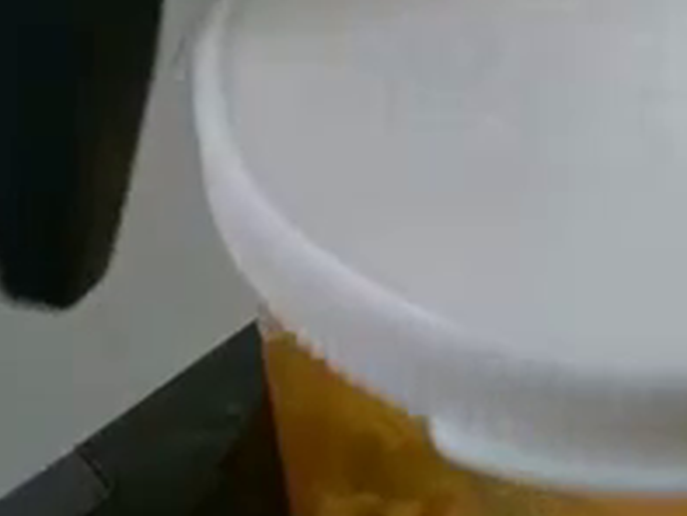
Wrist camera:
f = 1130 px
Please report the distance between the lens and the spot at pixel <350, 451>.
[1] 1.7 in [2] 2.8 in [3] 1.0 in

2

So how far away from us is the spot at pixel <64, 64> in this picture?
[1] 1.7 in [2] 2.5 in

2

Is the spot at pixel <158, 339> or is the spot at pixel <427, 461> the farther one from the camera?
[1] the spot at pixel <158, 339> [2] the spot at pixel <427, 461>

1

Along the viewing direction, how far away is the spot at pixel <252, 19>?
[1] 1.4 in [2] 2.5 in

2

At what distance from the camera does the spot at pixel <333, 399> appear?
[1] 2.7 in [2] 1.3 in

1

